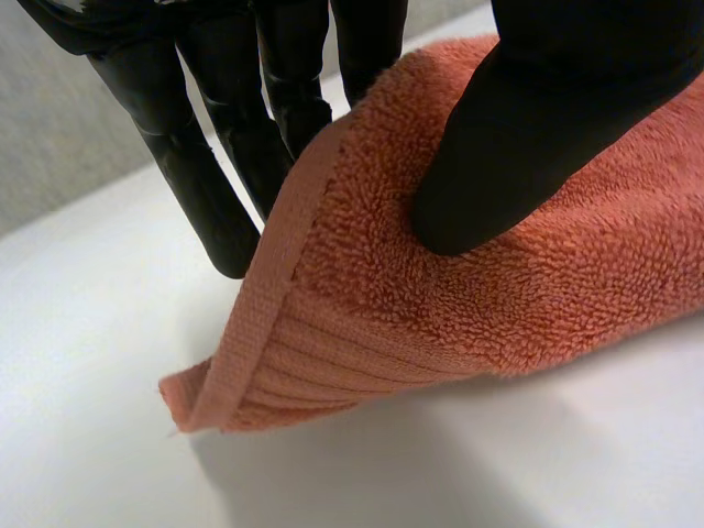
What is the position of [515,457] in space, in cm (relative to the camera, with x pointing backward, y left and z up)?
(-13.1, -4.9, -5.8)

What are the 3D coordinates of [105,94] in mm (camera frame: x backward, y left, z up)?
(-509, 295, 207)

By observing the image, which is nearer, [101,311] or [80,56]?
[101,311]

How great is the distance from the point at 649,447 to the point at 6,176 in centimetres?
63.0

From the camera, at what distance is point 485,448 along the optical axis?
135 millimetres

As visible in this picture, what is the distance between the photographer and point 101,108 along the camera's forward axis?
513 millimetres

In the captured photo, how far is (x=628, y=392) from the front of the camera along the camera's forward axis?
13.6cm

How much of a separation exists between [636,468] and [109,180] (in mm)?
598

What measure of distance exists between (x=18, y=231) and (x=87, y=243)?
219 mm

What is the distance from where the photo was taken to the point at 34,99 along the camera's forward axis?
48.1cm

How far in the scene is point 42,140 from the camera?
0.497 meters

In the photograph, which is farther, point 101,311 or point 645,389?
point 101,311

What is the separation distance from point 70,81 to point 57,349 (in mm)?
397

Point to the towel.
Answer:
(528, 298)

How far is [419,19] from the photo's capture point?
0.664m

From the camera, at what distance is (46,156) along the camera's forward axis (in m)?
0.505

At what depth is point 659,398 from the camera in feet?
0.435
